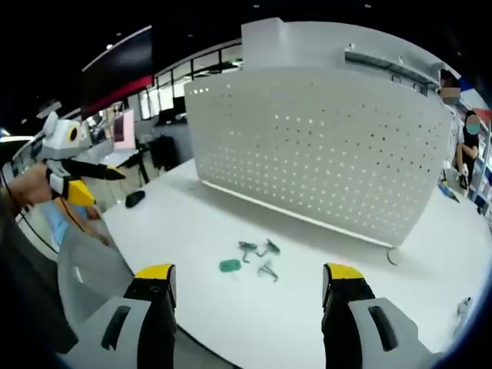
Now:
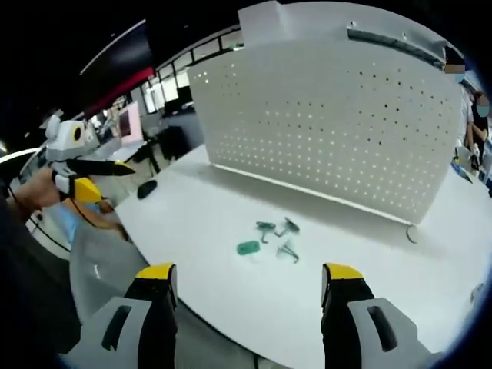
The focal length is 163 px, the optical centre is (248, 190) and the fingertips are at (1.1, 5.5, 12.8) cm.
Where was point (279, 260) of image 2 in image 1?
[259, 279]
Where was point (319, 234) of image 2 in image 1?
[298, 255]
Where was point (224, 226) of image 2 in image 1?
[208, 243]
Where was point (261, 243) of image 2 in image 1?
[242, 262]
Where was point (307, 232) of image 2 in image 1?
[287, 253]
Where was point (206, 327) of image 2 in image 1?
[189, 339]
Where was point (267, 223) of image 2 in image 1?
[249, 243]
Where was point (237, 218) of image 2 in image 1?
[219, 237]
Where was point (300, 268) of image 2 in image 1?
[280, 287]
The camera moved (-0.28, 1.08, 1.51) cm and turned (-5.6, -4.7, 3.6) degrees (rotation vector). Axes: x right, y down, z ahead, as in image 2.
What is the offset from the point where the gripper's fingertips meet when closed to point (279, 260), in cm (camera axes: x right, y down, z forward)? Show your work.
Same point in image 1: (259, 279)
Lens distortion: too large to triangulate
Estimated depth ≈ 28.5 cm
Right of the camera ≈ 5.8 cm
Down from the camera ≈ 13.2 cm
From the fingertips = (right, down, depth) − fingertips = (5.8, 13.2, 28.5) − (1.1, 5.5, 12.8) = (4.7, 7.7, 15.7) cm
Between the fingers? no
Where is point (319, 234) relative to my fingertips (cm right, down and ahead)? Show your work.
Same point in image 1: (298, 255)
Lens distortion: small
Without the rotation = (298, 255) rotated by (5.6, 4.7, -3.6) degrees = (315, 235)
Shift in x = 315 − 319 = -4 px, too small to triangulate
Estimated depth ≈ 31.2 cm
Right of the camera ≈ 14.8 cm
Down from the camera ≈ 9.4 cm
From the fingertips = (right, down, depth) − fingertips = (14.8, 9.4, 31.2) − (1.1, 5.5, 12.8) = (13.7, 3.9, 18.4) cm
Between the fingers? no
